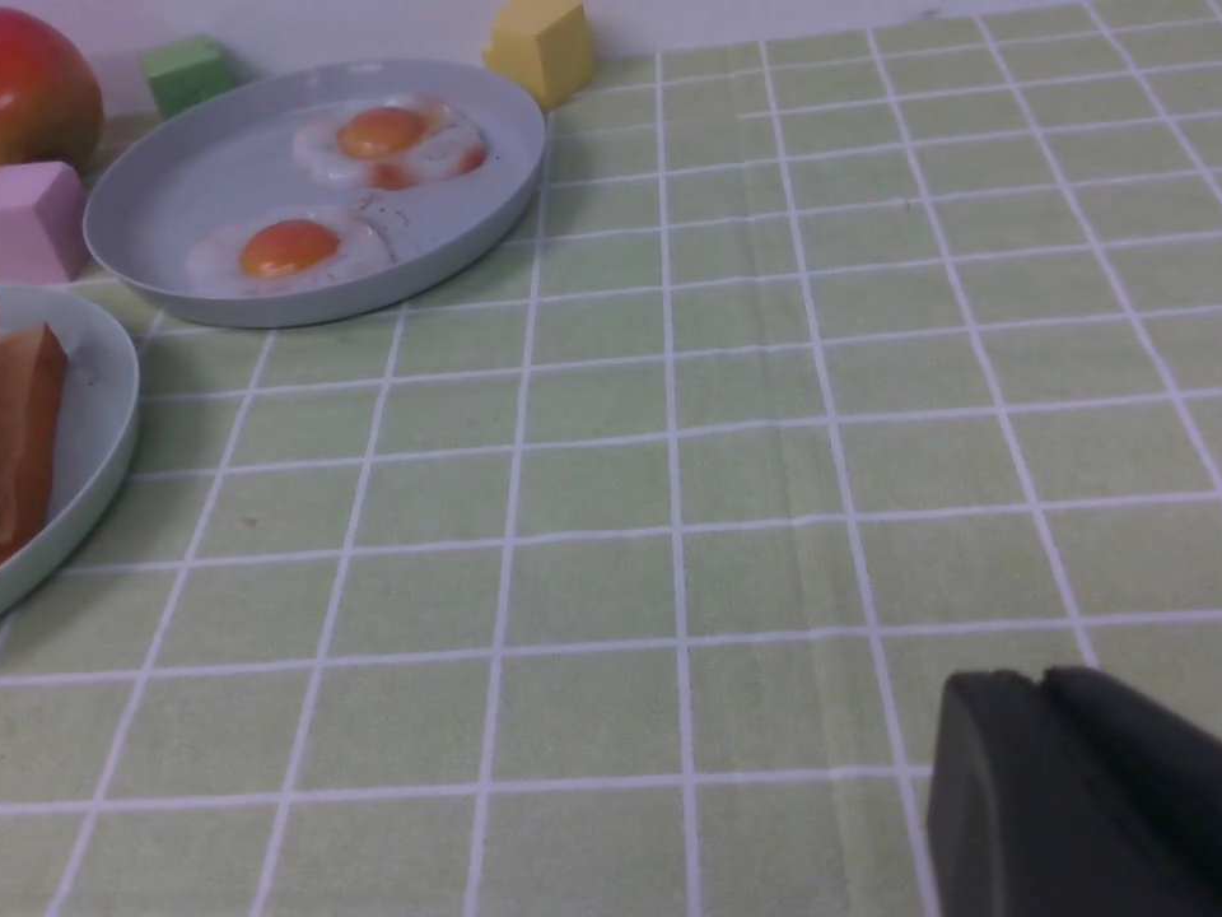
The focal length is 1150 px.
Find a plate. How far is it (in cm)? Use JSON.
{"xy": [210, 173], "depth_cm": 50.6}
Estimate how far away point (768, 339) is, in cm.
37.7
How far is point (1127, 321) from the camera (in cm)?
35.9
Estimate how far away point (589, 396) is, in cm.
36.9
